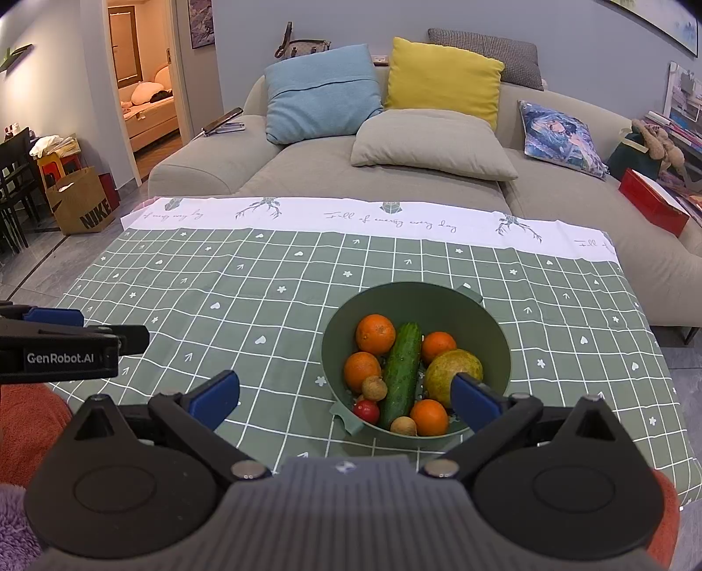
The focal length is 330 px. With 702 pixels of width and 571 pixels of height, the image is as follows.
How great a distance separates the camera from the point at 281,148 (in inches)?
42.81

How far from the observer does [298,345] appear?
41.4cm

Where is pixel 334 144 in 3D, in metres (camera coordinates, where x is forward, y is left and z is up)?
(0.958, 0.042, 0.476)

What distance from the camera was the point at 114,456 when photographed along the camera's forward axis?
0.05 metres

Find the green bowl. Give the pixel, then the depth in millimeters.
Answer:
(439,299), 377 millimeters

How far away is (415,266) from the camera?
1.731 ft

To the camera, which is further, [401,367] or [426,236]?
[426,236]

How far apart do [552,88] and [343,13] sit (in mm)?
981

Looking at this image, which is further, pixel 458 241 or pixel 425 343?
pixel 458 241

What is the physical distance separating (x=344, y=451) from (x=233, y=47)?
5.668 ft

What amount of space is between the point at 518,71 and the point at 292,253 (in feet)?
4.03

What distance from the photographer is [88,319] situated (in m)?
0.45

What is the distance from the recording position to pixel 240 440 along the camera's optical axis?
1.042 feet

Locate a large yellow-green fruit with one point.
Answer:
(448, 369)

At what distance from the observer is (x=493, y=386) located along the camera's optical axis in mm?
304

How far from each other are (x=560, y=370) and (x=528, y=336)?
0.07 metres

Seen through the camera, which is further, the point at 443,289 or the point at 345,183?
the point at 345,183

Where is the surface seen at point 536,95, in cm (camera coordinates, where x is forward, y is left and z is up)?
(99.5, -77.2, 81.9)

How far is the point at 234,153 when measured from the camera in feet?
2.95

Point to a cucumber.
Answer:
(402, 374)

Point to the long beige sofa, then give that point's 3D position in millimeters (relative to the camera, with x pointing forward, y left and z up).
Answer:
(395, 176), at (785, -121, 302)
